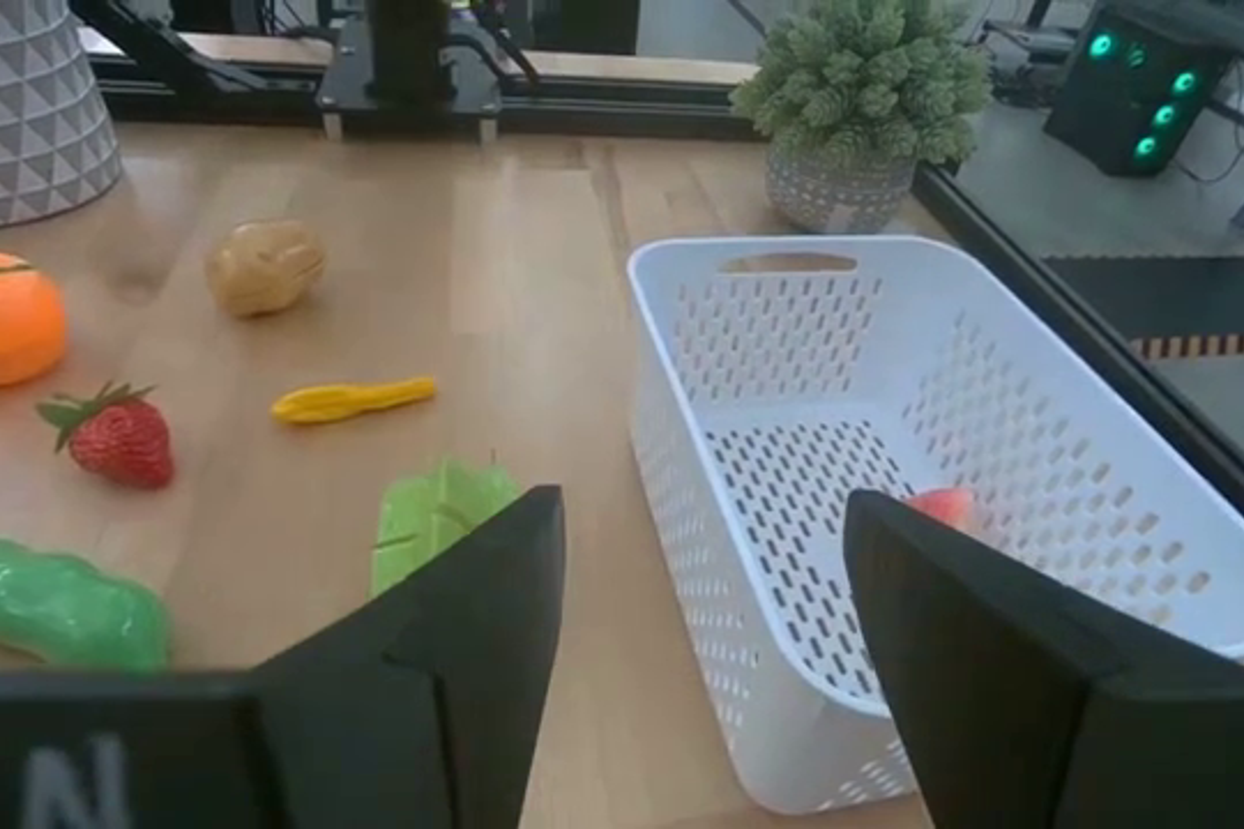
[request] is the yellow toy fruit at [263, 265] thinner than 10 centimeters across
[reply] yes
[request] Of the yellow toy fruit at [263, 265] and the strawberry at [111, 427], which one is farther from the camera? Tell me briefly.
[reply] I think the yellow toy fruit.
